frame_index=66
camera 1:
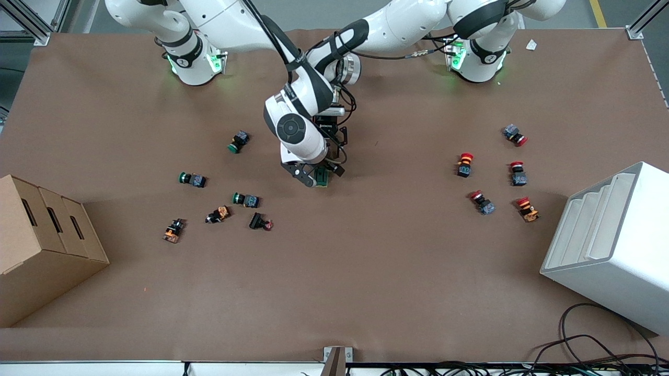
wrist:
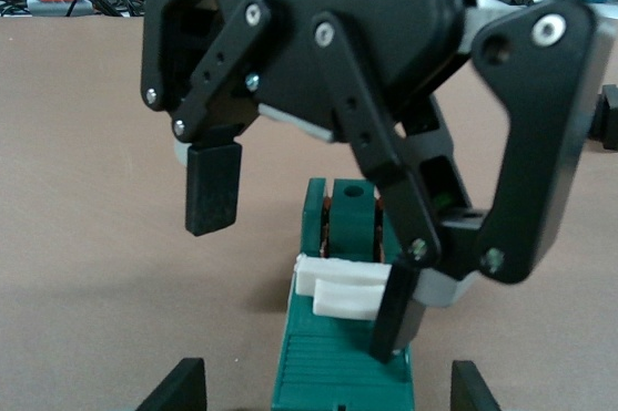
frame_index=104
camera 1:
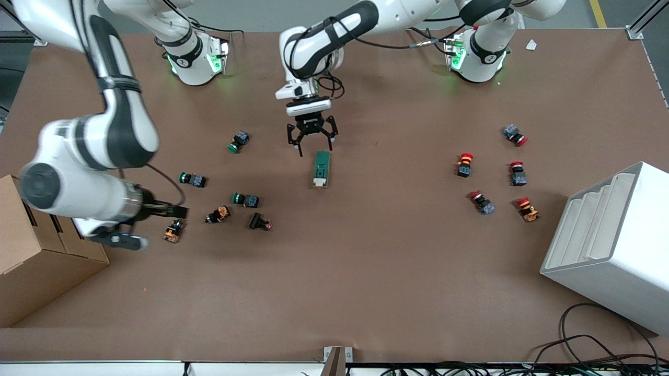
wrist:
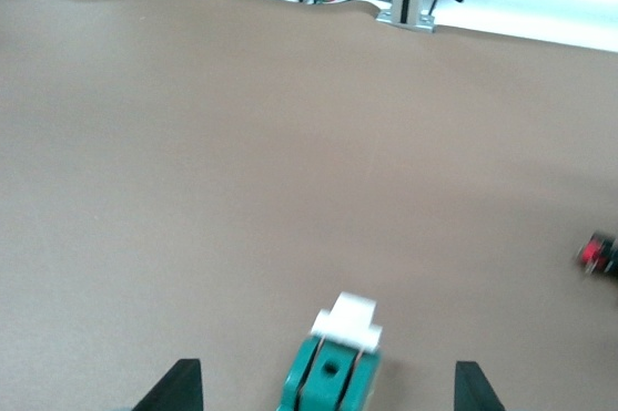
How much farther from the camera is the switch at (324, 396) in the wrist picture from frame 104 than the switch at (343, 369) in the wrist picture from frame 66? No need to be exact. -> 3 in
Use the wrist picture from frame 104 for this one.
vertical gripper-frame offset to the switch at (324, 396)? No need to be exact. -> Down 1 in
